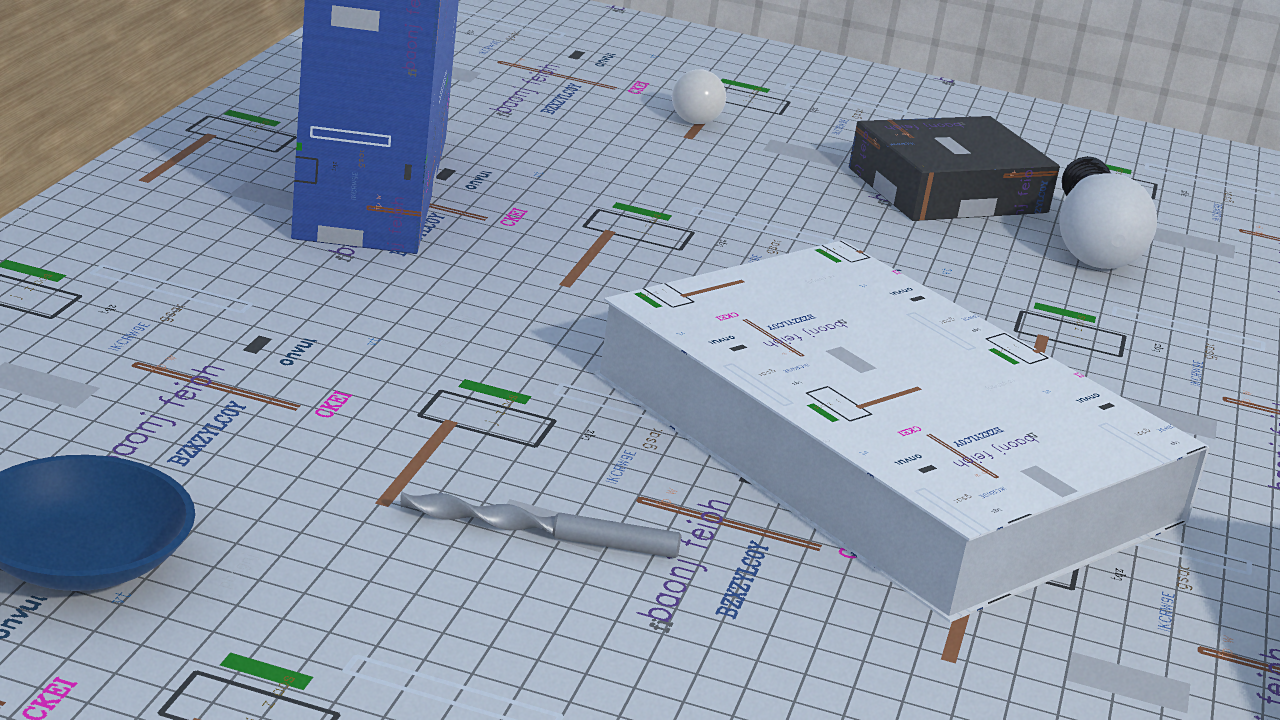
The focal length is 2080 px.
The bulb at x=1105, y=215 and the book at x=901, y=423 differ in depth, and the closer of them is the book.
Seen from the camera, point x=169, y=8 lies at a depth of 386.2 cm.
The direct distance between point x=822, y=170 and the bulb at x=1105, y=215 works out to 16.6 cm.
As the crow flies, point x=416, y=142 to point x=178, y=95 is 266.6 cm.
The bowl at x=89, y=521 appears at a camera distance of 72.3 cm.
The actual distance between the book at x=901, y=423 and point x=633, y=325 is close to 12.2 cm.
